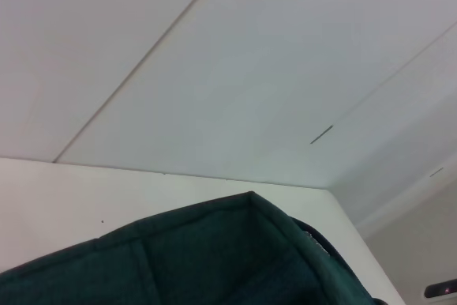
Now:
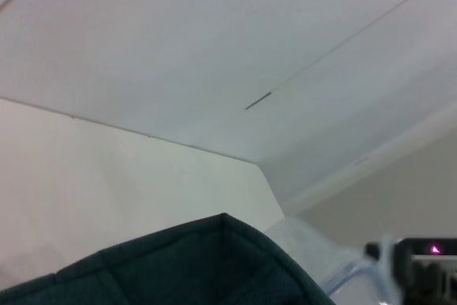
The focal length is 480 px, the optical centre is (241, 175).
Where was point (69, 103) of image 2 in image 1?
[160, 163]
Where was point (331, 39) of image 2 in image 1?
[381, 74]
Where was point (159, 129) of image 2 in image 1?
[234, 172]
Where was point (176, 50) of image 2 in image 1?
[243, 108]
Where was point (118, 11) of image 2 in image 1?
[195, 88]
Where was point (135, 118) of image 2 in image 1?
[213, 166]
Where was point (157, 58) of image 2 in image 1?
[228, 117]
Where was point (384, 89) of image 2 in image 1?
[444, 106]
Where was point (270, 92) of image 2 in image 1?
[330, 127]
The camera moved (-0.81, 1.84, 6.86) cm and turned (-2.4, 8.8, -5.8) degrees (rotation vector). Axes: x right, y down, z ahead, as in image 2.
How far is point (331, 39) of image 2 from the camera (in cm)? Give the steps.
In image 1: (381, 74)
Lens distortion: small
With the camera's turn undone = (381, 74) rotated by (2.4, -8.8, 5.8) degrees = (315, 67)
Disparity in y = 67 - 39 = 28 px
Pixels from centre = 67 - 175 = -108 px
Depth = (focal length · move down - pixels from centre · move ahead) / disparity = (480 · 1.84 - (-108) · 6.86) / 28 = (883.2 - (-740.88)) / 28 = 1624.08 / 28 = 58.0 cm
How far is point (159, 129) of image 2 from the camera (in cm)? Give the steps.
In image 1: (234, 172)
Lens distortion: small
With the camera's turn undone = (234, 172) rotated by (2.4, -8.8, 5.8) degrees = (161, 147)
Disparity in y = 147 - 129 = 18 px
Pixels from centre = 147 - 175 = -28 px
Depth = (focal length · move down - pixels from centre · move ahead) / disparity = (480 · 1.84 - (-28) · 6.86) / 18 = (883.2 - (-192.08)) / 18 = 1075.28 / 18 = 59.7 cm
